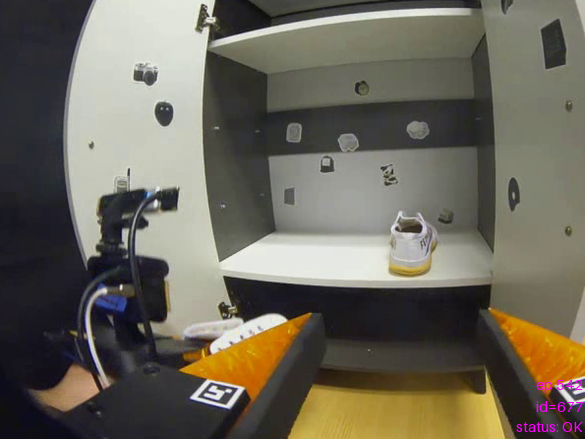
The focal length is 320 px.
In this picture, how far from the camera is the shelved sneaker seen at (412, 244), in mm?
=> 456mm
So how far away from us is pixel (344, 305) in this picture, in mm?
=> 733mm
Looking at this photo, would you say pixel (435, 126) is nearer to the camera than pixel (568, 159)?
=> no
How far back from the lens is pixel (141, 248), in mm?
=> 402mm
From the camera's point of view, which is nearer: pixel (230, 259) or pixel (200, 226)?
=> pixel (200, 226)
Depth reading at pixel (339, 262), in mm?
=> 565mm
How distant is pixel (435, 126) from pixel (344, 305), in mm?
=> 522mm
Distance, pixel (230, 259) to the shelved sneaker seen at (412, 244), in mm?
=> 354mm
